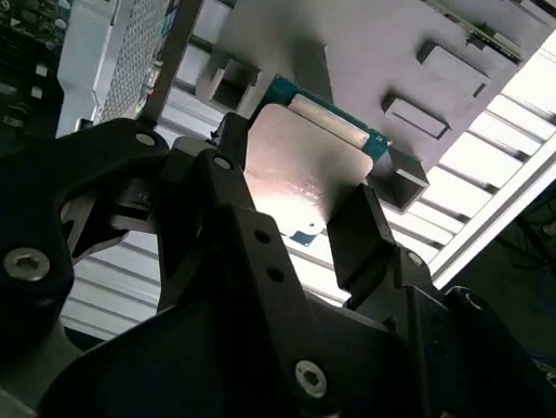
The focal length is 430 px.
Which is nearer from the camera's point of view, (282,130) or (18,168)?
(18,168)

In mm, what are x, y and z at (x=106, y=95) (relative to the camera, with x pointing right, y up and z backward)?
(-87, 57, -212)

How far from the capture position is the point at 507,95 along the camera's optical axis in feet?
1.171

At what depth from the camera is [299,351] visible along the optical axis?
0.223ft

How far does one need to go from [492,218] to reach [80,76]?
0.395 metres

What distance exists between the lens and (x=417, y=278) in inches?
4.56

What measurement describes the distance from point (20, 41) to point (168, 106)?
12.3 centimetres

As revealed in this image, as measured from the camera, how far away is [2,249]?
6.4 centimetres

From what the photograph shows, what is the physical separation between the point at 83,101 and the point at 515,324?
1.932m

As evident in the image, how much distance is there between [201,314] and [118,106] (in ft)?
0.695

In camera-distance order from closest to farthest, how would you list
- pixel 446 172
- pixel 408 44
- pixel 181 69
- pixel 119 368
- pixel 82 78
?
pixel 119 368
pixel 82 78
pixel 408 44
pixel 181 69
pixel 446 172

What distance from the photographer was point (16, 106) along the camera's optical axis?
32.8cm

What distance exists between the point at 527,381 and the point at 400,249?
46 mm

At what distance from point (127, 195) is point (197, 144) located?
30mm

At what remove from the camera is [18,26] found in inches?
12.34

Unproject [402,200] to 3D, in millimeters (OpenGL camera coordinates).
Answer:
(108, 7, -375)

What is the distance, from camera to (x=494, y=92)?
348 millimetres

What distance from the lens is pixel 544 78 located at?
1.139ft

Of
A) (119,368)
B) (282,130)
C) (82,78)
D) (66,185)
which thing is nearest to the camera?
(119,368)

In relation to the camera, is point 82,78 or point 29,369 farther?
point 82,78

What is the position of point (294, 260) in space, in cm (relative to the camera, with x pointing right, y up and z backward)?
(1.8, -5.6, -47.0)

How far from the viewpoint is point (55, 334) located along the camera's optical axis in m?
0.068

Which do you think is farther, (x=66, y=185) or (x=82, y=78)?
(x=82, y=78)
